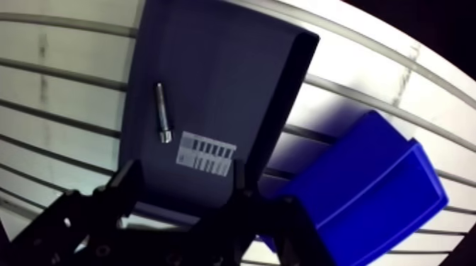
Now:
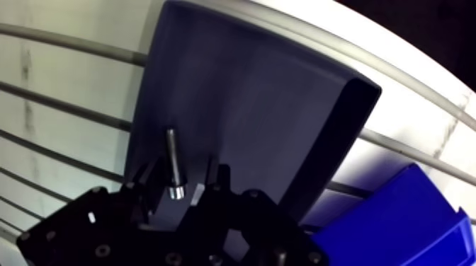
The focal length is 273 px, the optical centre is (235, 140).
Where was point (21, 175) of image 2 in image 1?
[34, 144]
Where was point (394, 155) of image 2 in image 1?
[353, 103]
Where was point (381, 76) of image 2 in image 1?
[330, 34]
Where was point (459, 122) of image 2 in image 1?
[412, 72]
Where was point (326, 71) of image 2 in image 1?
[277, 30]
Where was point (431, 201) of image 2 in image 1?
[386, 136]
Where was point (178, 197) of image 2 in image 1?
[167, 141]
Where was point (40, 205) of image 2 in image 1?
[49, 171]
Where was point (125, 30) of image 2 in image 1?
[123, 11]
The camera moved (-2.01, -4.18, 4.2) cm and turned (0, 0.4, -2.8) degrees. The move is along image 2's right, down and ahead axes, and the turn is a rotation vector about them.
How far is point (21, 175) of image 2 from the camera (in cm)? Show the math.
Same point in image 1: (34, 144)
Lens distortion: too large to triangulate
Estimated depth ≈ 20.8 cm
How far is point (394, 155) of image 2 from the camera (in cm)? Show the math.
Same point in image 1: (353, 103)
Lens distortion: too large to triangulate
Estimated depth ≈ 19.2 cm
